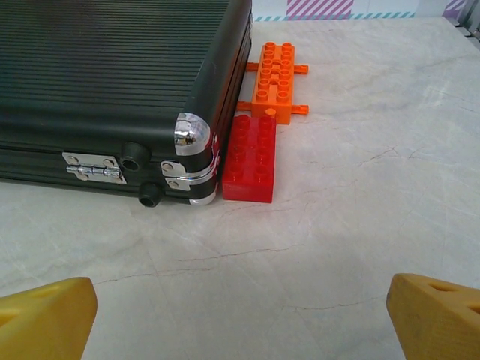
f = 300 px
In image coordinates, is the black case located at (112,82) located right or left of the orange brick located at (277,72)?
[1] right
[2] left
Answer: 2
Tell me whether the red brick located at (251,157) needs to go down or up in the image to reach the orange brick located at (277,72).
[1] down
[2] up
Answer: 2
The orange brick located at (277,72) is fixed in place. Closer to the camera or farther from it: which way does the black case located at (112,82) have to go to reach it?
[1] farther
[2] closer
Answer: 1
